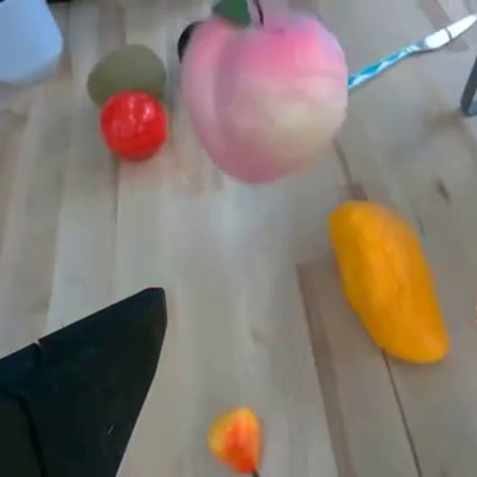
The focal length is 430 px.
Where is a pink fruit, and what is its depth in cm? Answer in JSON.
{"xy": [264, 81], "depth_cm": 16.7}
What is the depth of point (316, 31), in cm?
17.3
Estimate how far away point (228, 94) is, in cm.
17.3
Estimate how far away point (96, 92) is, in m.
0.377
